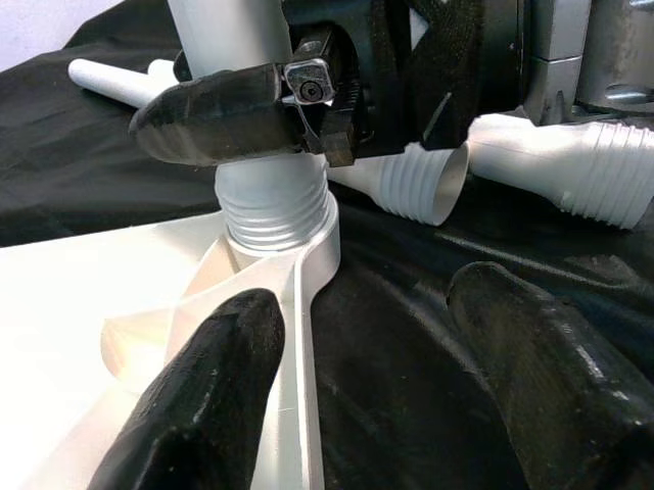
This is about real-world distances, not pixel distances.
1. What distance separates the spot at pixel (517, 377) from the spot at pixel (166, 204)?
roughly 26.5 cm
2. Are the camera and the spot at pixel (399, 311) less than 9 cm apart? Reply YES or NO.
NO
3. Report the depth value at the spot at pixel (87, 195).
roughly 30.9 cm
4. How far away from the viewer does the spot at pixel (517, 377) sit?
roughly 7.4 cm
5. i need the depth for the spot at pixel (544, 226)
roughly 23.3 cm
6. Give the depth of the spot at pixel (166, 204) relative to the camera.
roughly 28.8 cm
